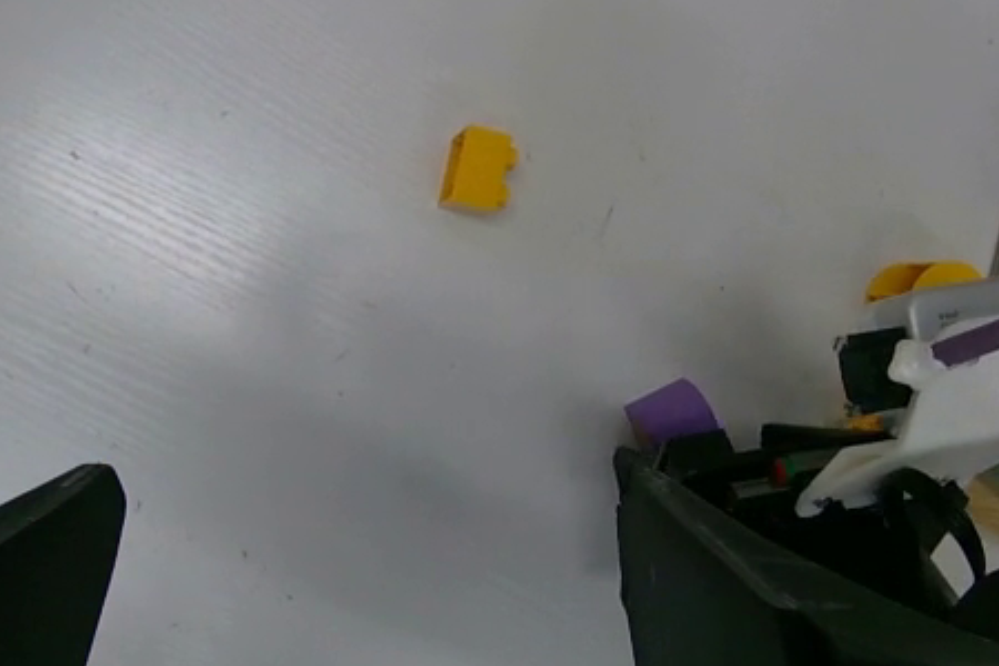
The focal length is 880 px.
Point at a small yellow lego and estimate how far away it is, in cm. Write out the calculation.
Location: (482, 152)
Edges: (472, 208), (488, 130)
Span in pixels = sqrt((488 - 472)^2 + (208 - 130)^2) = 80 px
Physical span ≈ 3.2 cm
Depth = focal length * physical span / span in pixels = 880 * 3.2 / 80 = 35.2 cm
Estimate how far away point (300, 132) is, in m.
0.370
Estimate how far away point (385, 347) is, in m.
0.386
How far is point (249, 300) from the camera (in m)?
0.377
